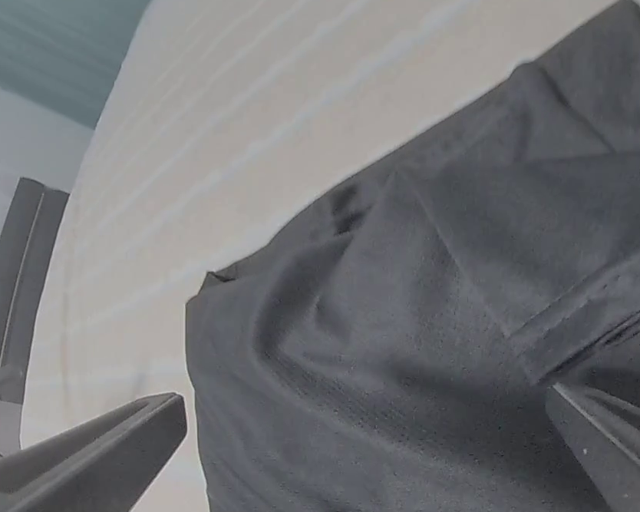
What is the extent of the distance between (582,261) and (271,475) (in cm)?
15.5

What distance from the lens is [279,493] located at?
6.52 inches

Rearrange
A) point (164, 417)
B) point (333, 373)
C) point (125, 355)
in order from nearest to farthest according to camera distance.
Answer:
point (164, 417) → point (333, 373) → point (125, 355)

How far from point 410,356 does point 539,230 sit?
63mm

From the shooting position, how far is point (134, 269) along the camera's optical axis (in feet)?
1.39

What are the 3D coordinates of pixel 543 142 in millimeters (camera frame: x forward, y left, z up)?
(128, -82, 40)

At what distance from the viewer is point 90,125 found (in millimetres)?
2279

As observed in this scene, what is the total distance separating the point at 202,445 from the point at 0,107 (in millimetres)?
2641

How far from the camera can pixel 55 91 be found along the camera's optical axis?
1978 mm

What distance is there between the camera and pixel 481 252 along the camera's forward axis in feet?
0.42

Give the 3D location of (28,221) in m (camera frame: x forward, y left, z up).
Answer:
(1.983, 1.653, 0.146)

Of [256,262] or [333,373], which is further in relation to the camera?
[256,262]

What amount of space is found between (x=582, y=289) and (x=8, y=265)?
2.49 metres

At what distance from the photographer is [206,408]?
0.22 m

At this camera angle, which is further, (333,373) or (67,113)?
(67,113)

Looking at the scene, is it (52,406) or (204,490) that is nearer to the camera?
(204,490)

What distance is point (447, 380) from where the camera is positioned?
0.433 feet

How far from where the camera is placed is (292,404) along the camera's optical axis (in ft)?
0.54

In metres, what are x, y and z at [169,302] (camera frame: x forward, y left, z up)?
(0.340, 0.131, -0.042)

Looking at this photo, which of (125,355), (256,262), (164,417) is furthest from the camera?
(125,355)

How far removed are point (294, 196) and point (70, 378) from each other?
46.9 cm

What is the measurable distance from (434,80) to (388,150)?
1.79 inches

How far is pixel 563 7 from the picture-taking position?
0.478ft
